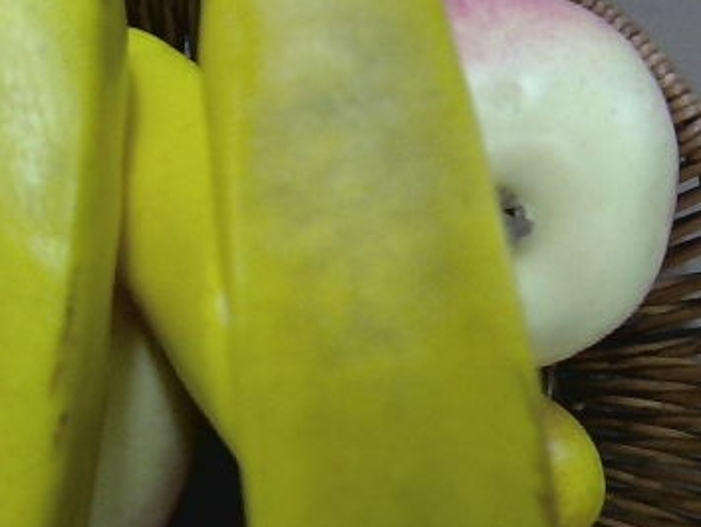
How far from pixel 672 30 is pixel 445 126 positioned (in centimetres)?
17.0

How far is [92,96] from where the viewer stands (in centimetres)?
14.8

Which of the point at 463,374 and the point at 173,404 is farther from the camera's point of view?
the point at 173,404

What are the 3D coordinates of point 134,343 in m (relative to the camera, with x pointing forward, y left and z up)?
(0.168, 0.040, -0.015)

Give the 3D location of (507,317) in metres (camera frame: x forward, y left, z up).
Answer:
(0.127, -0.022, -0.007)

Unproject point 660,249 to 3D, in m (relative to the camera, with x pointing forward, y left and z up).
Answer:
(0.184, -0.061, 0.003)

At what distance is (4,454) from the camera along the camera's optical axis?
0.13 metres

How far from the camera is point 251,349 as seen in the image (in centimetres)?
12.5

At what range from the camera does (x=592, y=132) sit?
0.17m

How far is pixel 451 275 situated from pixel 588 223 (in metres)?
0.06

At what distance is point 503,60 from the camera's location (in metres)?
0.17

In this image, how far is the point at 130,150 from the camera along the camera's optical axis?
0.17m

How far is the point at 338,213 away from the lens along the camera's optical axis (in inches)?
4.81

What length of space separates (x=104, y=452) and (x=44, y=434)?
3.3cm

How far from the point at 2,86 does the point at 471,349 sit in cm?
8.2

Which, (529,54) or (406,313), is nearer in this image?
(406,313)

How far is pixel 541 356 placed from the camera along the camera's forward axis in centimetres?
18.2

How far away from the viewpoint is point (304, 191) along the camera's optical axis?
0.12 metres

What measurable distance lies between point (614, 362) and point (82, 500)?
0.15 m

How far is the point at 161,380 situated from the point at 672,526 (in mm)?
128
